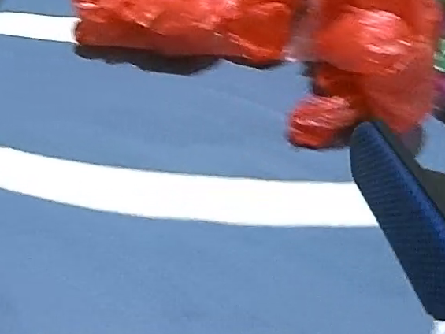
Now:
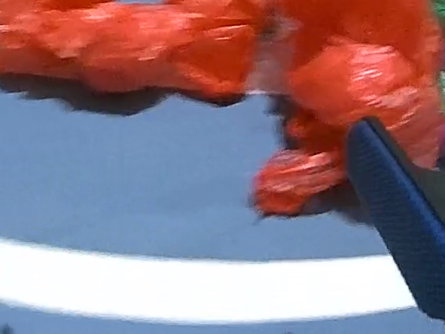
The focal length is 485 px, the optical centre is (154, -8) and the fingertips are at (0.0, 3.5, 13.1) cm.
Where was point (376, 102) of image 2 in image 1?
[381, 53]
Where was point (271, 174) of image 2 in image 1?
[301, 113]
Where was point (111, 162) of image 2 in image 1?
[176, 107]
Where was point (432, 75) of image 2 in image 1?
[430, 37]
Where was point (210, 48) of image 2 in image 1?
[254, 22]
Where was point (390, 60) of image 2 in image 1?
[391, 22]
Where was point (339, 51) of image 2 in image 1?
[351, 17]
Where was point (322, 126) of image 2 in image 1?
[341, 75]
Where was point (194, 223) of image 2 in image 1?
[241, 151]
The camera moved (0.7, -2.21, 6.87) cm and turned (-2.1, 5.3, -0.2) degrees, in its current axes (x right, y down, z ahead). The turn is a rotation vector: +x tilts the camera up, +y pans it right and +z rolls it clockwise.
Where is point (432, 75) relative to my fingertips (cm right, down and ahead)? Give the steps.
Match in image 1: (430, 37)
Lens distortion: large, but it mostly cancels out here
With the camera's turn undone = (430, 37) rotated by (2.1, -5.3, 0.2) degrees = (373, 18)
Parallax in x = 373 - 432 = -59 px
Pixels from centre = 373 - 154 = 219 px
Depth = (focal length · move right - pixels from centre · move ahead) / parallax = (485 · 0.7 - 219 · 6.87) / (-59) = (339.5 - 1504.53) / (-59) = -1165.03 / (-59) = 19.7 cm
Right of the camera ≈ 13.0 cm
Down from the camera ≈ 3.8 cm
From the fingertips = (right, down, depth) - fingertips = (13.0, 3.8, 19.7) - (0.0, 3.5, 13.1) = (13.0, 0.3, 6.6) cm
Between the fingers? no
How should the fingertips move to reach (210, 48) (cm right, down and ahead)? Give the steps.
Match in image 1: (254, 22)
Lens distortion: small
With the camera's turn undone = (254, 22) rotated by (2.1, -5.3, 0.2) degrees = (208, 4)
Parallax in y = 4 - 48 = -44 px
Pixels from centre = 4 - (-8) = 12 px
Depth = (focal length · move down - pixels from centre · move ahead) / parallax = (485 · (-2.21) - 12 · 6.87) / (-44) = (-1071.85 - 82.44) / (-44) = -1154.29 / (-44) = 26.2 cm
Right of the camera = (x - centre x) · depth / focal length = (210 - 154) · 26.2 / 485 = 3.0 cm
Down from the camera = (y - centre y) · depth / focal length = (48 - (-8)) · 26.2 / 485 = 3.0 cm
From the fingertips = (right, down, depth) - fingertips = (3.0, 3.0, 26.2) - (0.0, 3.5, 13.1) = (3.0, -0.5, 13.1) cm
Between the fingers? no
